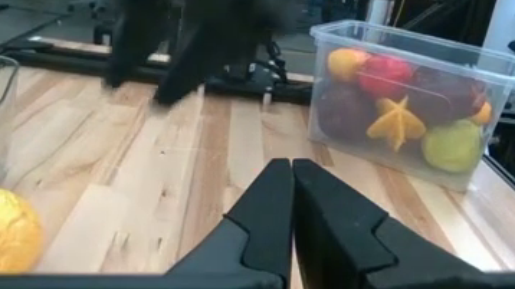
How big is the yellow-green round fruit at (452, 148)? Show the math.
Actual span: about 6.6 cm
Edge pixels: (425, 155), (482, 141)
Span in pixels = sqrt((482 - 425)^2 + (155 - 141)^2) = 59 px
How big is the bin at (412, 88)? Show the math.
Actual span: about 22.0 cm
Edge pixels: (313, 83), (494, 124)
Span in pixels = sqrt((494 - 313)^2 + (124 - 83)^2) = 186 px
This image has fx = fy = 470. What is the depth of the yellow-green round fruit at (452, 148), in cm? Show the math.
Depth = focal length * actual span / span in pixels = 470 * 6.6 / 59 = 52.6 cm
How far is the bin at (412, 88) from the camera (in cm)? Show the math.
Depth = focal length * actual span / span in pixels = 470 * 22.0 / 186 = 55.6 cm
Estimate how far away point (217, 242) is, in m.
0.066
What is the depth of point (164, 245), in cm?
38.2
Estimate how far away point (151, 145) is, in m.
0.549
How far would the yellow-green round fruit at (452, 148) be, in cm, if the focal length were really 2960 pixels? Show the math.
Depth = focal length * actual span / span in pixels = 2960 * 6.6 / 59 = 331.1 cm
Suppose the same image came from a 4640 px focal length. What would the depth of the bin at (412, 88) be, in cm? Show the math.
Depth = focal length * actual span / span in pixels = 4640 * 22.0 / 186 = 548.8 cm
